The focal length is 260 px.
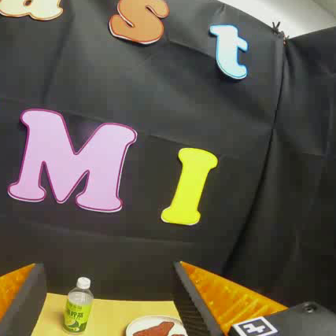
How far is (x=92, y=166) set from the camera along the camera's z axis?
0.71 metres

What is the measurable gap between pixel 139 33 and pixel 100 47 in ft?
0.48

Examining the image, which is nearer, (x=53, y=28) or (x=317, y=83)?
(x=53, y=28)

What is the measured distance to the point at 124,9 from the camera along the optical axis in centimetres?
69.7

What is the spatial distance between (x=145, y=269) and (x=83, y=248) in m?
0.23

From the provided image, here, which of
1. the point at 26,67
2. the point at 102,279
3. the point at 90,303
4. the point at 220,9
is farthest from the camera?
the point at 220,9

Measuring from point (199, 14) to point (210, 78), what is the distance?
1.016 feet

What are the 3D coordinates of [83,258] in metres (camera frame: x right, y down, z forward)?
(-0.248, 0.325, 0.723)

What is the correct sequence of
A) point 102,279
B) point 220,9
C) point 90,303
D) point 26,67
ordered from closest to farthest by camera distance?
point 90,303 → point 26,67 → point 102,279 → point 220,9

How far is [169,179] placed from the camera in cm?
81.2

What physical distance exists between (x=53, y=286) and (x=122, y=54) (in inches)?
34.51

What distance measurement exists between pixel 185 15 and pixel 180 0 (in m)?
0.09

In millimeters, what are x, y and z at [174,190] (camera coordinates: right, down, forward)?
(24, 83, 826)

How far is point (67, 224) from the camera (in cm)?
69.9

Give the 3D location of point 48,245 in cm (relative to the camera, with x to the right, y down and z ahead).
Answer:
(-34.6, 26.9, 67.8)

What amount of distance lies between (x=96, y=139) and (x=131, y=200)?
0.771 ft

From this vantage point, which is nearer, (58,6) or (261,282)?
(58,6)

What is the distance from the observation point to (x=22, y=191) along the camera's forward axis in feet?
2.10

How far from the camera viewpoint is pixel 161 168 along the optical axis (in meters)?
0.80

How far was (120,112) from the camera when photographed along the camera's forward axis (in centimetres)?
73.1

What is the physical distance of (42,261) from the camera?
67.2 cm

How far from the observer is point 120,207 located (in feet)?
2.48

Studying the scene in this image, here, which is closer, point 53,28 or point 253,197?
point 53,28
